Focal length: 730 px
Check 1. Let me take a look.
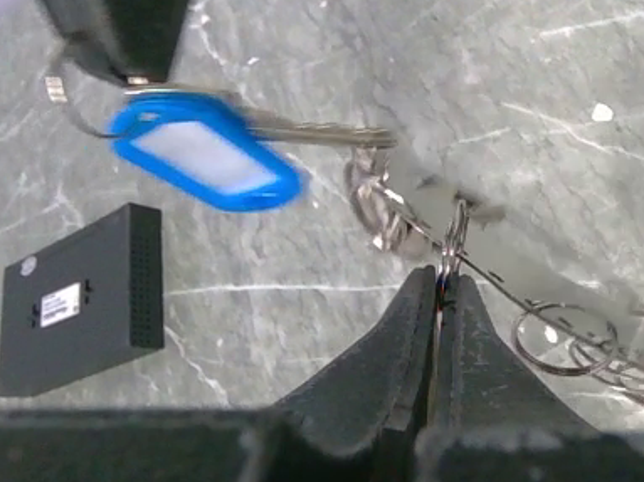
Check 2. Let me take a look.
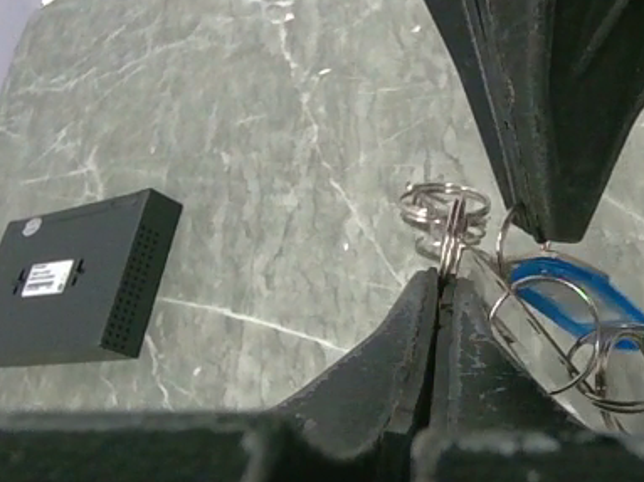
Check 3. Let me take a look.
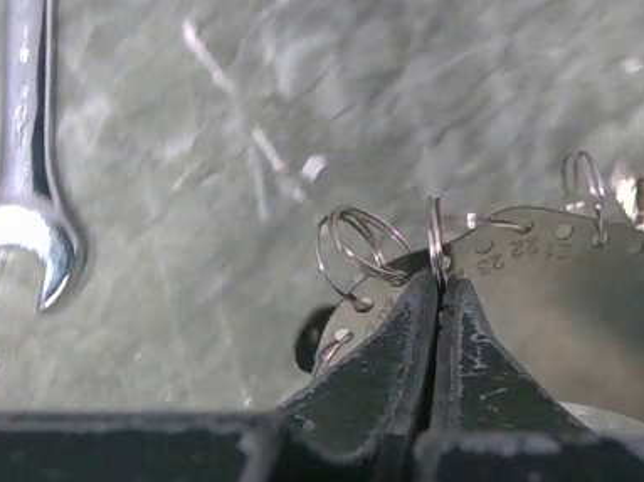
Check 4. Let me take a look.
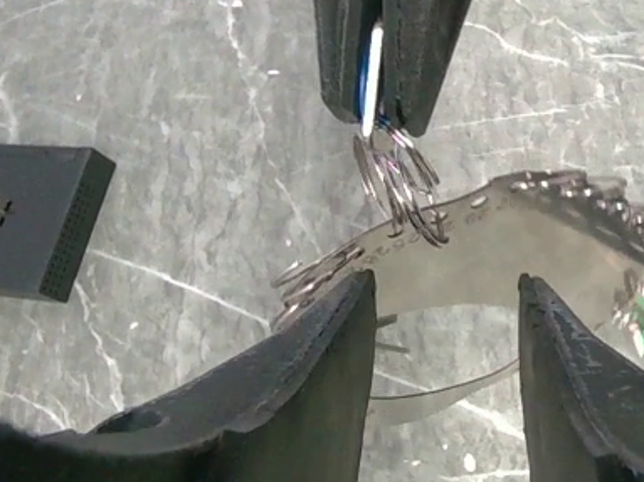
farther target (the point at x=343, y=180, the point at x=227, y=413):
The point at x=343, y=180
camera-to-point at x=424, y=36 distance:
11.0cm
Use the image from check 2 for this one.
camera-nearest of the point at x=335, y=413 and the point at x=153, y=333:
The point at x=335, y=413
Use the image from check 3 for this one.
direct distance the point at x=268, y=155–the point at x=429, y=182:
5.2cm
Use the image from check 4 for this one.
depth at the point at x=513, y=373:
37.9cm
